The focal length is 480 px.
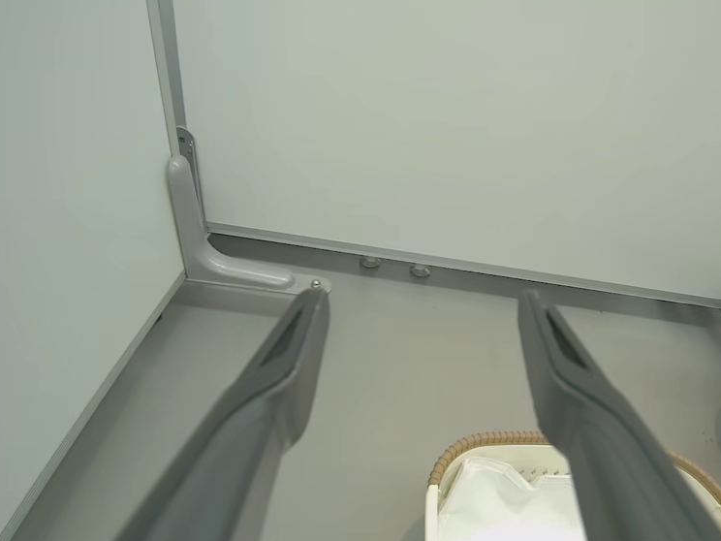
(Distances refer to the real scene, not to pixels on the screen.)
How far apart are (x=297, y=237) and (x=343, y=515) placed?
49.8 centimetres

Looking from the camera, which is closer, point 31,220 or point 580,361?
point 580,361

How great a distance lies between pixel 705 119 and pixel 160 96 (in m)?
0.761

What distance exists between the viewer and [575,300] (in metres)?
0.926

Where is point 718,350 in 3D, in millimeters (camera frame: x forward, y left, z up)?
(824, -691, -150)

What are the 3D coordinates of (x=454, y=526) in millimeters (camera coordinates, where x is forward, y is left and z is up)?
(469, -100, -270)

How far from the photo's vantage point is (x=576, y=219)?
0.783m

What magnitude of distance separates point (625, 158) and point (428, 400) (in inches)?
19.17

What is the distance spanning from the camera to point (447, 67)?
0.688 meters

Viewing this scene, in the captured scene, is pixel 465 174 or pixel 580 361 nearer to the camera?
pixel 580 361

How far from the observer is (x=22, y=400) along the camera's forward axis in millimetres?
451

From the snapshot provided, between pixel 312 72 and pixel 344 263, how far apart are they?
0.375m

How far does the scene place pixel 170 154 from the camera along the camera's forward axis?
0.687m

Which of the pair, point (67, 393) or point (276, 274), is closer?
point (67, 393)

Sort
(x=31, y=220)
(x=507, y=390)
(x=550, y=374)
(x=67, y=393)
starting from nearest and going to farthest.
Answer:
(x=550, y=374) → (x=31, y=220) → (x=67, y=393) → (x=507, y=390)

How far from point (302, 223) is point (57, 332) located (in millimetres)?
453

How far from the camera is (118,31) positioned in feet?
1.739

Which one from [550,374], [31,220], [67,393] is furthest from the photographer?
[67,393]

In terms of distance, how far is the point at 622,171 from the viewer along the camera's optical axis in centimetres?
72.6

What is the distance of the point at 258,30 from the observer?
702mm

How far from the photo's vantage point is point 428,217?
2.701ft

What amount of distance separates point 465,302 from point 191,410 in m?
0.515

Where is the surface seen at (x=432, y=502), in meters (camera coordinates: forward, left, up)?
(0.401, -0.065, -0.206)
